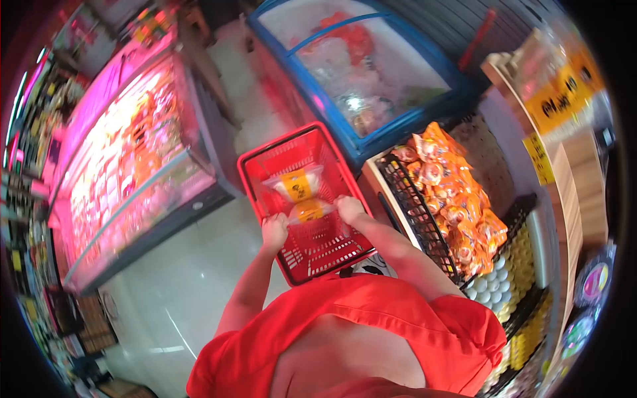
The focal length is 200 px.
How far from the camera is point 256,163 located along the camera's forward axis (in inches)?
29.63

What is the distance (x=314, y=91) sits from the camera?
693mm

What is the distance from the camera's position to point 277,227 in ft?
1.810

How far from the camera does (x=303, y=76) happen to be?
0.705 meters

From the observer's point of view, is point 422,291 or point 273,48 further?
point 273,48

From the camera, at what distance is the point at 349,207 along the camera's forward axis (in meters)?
0.535

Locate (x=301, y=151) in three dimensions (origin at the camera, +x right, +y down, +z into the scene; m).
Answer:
(-0.050, -0.194, 0.934)

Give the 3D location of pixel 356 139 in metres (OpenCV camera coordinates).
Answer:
(0.146, -0.175, 0.641)

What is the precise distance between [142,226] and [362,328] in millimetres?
935

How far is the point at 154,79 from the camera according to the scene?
76.6cm

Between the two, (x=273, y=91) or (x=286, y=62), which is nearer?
(x=286, y=62)

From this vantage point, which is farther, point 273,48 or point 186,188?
point 273,48

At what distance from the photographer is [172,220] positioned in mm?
738

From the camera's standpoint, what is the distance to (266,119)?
4.627 ft

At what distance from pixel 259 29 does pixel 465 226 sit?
119.2 cm

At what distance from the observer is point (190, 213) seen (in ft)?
2.428

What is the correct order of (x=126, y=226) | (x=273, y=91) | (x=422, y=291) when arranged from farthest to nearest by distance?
(x=273, y=91)
(x=126, y=226)
(x=422, y=291)

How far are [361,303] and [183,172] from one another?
799 millimetres

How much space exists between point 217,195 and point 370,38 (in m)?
1.023

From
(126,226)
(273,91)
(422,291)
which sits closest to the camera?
(422,291)

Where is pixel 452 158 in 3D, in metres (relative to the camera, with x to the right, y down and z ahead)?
(0.334, -0.083, 0.396)

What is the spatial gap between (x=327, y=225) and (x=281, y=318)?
2.012 ft

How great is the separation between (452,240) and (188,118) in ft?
3.553
